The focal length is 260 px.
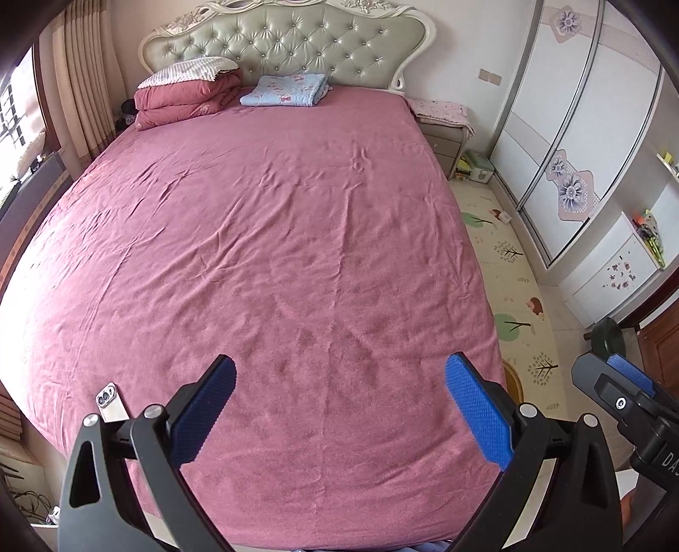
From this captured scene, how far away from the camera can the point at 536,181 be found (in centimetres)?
128.9

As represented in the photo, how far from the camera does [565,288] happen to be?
4.089 ft

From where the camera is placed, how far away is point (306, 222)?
653mm

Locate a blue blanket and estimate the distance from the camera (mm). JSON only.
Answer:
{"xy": [284, 90], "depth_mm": 1204}

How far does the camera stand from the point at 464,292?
1.902 feet

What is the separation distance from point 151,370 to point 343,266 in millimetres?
482

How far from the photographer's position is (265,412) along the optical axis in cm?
40.1

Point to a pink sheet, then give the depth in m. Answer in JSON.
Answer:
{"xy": [263, 237], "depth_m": 0.617}

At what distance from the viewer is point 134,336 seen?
17.19 inches

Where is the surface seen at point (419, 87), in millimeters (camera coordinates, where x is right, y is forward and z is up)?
(588, 1473, 1458)

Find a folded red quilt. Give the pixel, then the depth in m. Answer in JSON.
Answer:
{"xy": [186, 99], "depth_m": 1.008}

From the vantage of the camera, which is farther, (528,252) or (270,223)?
(528,252)

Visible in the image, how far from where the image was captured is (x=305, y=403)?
413 millimetres

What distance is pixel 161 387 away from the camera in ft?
1.293

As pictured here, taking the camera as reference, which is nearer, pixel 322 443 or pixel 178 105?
pixel 322 443

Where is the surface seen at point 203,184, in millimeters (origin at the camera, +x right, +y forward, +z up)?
(-450, 733, 326)

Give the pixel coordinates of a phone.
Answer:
[110, 401]

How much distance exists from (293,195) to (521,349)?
4.108ft

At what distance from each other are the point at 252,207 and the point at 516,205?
5.883 feet

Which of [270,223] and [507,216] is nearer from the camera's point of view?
[270,223]

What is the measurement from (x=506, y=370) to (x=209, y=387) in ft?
3.092
